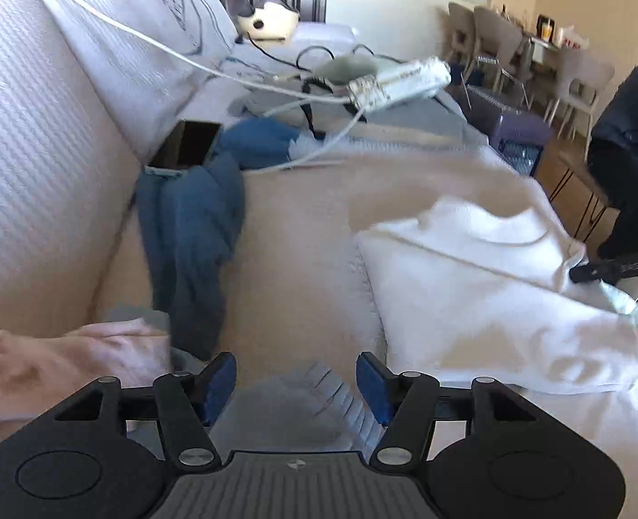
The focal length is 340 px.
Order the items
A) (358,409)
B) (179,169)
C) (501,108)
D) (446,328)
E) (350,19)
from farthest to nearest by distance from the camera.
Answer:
1. (350,19)
2. (501,108)
3. (179,169)
4. (446,328)
5. (358,409)

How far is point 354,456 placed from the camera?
59 millimetres

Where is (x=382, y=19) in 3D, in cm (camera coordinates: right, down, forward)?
(65.1, -231.6, 261.1)

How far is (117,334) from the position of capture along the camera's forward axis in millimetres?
140

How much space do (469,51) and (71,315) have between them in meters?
3.162

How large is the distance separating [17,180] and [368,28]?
3414mm

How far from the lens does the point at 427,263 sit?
0.932 feet

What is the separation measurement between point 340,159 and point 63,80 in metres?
0.364

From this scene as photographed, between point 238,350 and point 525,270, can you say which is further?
point 525,270

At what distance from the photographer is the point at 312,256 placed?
314 millimetres

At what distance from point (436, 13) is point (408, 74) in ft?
10.317

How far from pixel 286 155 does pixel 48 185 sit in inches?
12.00

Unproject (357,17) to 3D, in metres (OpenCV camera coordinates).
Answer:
(0.404, -2.321, 2.616)

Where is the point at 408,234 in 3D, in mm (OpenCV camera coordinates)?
(82, -24, 302)

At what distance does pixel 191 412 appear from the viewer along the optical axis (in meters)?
0.072

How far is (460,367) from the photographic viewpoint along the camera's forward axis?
21.2 cm

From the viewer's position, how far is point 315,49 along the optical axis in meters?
0.893

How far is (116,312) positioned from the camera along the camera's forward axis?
0.572 ft

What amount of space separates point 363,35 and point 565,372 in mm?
3401

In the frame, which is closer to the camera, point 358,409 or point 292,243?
point 358,409

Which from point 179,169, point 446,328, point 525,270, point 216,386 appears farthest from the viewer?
point 179,169

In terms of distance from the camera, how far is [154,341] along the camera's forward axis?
151mm

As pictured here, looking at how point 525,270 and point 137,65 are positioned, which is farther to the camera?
point 137,65
